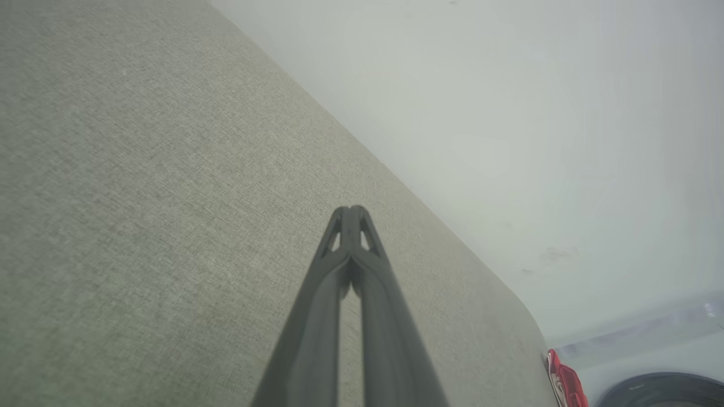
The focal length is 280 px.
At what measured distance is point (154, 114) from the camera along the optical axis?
19.8 centimetres

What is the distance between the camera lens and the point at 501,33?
50.3cm

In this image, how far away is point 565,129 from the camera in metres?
0.59

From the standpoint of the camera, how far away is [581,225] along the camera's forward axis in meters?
0.73

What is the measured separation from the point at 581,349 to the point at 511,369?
41.70 inches

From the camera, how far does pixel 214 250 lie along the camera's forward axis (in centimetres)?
17.8

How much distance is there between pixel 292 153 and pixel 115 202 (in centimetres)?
15.9

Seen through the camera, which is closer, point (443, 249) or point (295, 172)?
point (295, 172)

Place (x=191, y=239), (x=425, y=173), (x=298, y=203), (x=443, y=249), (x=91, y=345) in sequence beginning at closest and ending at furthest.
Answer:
(x=91, y=345) < (x=191, y=239) < (x=298, y=203) < (x=443, y=249) < (x=425, y=173)

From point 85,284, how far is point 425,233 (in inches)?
14.03

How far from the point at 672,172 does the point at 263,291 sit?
0.91 m

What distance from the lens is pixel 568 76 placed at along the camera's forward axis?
0.53 m

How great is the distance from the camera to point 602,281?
2.787ft

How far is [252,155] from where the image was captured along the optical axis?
245mm

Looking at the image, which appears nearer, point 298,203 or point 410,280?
point 298,203

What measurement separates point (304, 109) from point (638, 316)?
4.304 feet

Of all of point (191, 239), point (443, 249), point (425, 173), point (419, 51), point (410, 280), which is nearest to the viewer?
point (191, 239)

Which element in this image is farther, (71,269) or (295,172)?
(295,172)

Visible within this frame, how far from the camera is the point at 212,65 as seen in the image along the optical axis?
27.8cm

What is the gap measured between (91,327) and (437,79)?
0.60 meters

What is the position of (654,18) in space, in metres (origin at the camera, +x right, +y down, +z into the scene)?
(0.518, -0.312, 0.456)

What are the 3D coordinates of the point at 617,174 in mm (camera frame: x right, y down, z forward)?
(604, -45, 637)

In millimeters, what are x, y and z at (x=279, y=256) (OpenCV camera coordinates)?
(-63, 48, 210)
